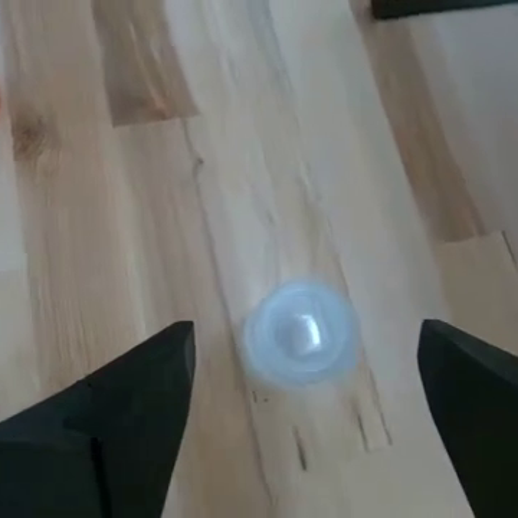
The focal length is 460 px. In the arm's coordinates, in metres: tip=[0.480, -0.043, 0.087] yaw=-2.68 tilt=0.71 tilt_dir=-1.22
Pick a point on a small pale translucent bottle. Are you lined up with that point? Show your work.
Small pale translucent bottle: at (300, 343)
Where the gripper would land, going straight down: (272, 378)
Gap right in the image ≈ 0.012 m
Gap up in the image ≈ 0.015 m
Image right, in the arm's axes = (cos(yaw), sin(yaw)) = (cos(-2.68), sin(-2.68)) = (-0.895, -0.445)
Image up, in the arm's axes = (-sin(yaw), cos(yaw)) = (0.445, -0.895)
Move = gap right × image right + gap up × image up = 0.012 × (-0.895, -0.445) + 0.015 × (0.445, -0.895) = (-0.004, -0.019) m
Goal = tip + move = (0.480, -0.043) + (-0.004, -0.019) = (0.476, -0.062) m
Length of the move = √((-0.004)² + (-0.019)²) = 0.019 m
Lined up (within 0.02 m)? 0.019 < 0.02, so yes
